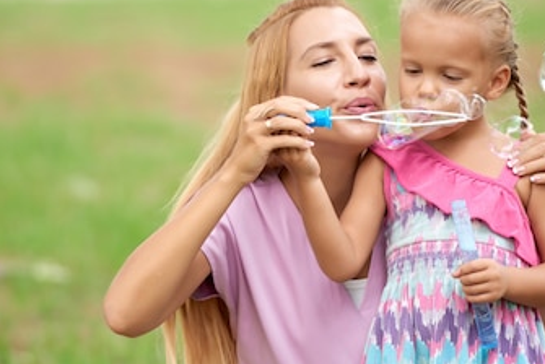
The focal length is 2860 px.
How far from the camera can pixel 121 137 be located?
17.3 meters

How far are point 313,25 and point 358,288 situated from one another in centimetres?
55

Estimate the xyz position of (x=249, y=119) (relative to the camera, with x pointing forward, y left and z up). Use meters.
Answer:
(5.41, 0.04, 0.12)

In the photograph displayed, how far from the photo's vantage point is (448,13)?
5287 millimetres

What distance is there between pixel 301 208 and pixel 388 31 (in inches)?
573

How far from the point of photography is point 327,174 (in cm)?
589

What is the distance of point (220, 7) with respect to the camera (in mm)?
24752

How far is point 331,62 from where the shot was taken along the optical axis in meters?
5.78

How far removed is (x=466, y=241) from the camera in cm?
523

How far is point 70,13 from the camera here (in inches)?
961

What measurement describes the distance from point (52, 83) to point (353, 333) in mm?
14327

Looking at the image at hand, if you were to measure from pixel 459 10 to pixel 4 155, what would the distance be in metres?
10.9

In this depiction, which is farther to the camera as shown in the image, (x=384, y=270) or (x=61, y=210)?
(x=61, y=210)

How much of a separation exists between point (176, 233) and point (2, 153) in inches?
421

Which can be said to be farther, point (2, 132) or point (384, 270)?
point (2, 132)

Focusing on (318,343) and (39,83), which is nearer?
(318,343)

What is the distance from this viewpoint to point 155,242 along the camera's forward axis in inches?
220

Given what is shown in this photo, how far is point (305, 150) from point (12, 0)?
66.2 ft

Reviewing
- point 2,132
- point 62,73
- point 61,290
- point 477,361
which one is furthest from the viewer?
point 62,73

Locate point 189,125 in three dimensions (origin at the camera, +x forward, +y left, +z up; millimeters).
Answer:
(18021, 523, 354)

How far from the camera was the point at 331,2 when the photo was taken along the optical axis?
603cm

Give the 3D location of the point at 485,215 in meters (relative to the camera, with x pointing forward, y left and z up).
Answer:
(5.32, -0.40, -0.06)

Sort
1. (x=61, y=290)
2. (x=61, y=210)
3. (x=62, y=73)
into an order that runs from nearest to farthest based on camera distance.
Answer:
(x=61, y=290), (x=61, y=210), (x=62, y=73)
